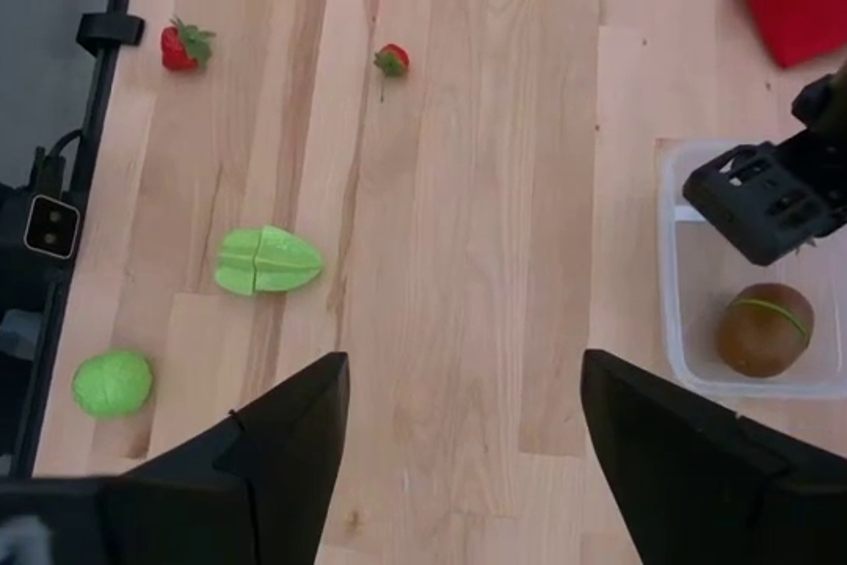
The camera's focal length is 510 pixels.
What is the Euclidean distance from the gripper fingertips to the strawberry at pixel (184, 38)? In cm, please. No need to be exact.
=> 43 centimeters in a straight line.
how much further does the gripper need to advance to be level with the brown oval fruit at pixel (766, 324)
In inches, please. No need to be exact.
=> Roughly 8 inches ahead of the tips.
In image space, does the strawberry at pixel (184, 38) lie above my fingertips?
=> Yes.
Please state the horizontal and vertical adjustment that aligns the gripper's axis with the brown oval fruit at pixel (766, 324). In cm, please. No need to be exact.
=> The gripper should go 22 centimeters right and 8 centimeters down.
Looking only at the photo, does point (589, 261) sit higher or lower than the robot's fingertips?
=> In the photo, point (589, 261) appears higher than the robot's fingertips.
